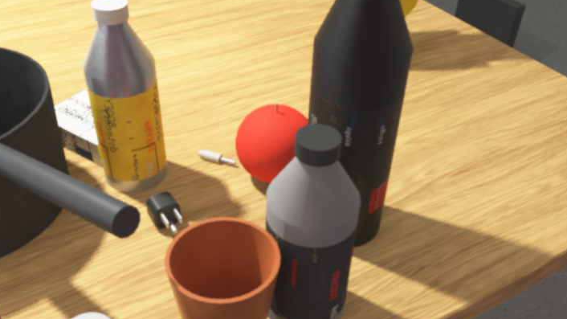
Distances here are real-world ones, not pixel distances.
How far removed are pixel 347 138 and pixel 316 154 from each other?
96mm

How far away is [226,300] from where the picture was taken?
1.216 feet

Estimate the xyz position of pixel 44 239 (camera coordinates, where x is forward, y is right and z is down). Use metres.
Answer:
(0.537, -0.218, 0.073)

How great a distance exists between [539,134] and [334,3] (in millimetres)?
377

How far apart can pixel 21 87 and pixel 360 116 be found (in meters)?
0.357

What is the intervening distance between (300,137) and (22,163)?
205 mm

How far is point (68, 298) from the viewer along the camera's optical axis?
0.485 metres

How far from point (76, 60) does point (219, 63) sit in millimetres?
192

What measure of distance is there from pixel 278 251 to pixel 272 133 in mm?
179

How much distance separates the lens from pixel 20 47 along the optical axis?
32.41 inches

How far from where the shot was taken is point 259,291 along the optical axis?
378 millimetres

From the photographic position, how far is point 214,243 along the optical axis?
437mm

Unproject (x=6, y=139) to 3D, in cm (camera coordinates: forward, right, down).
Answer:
(46.9, -22.0, -1.6)

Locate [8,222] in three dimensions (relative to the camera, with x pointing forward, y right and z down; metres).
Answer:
(0.505, -0.236, 0.054)

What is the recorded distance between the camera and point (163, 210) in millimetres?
538

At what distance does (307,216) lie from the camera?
1.281 ft

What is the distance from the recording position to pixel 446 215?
0.580 meters

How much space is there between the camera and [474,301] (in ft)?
1.637
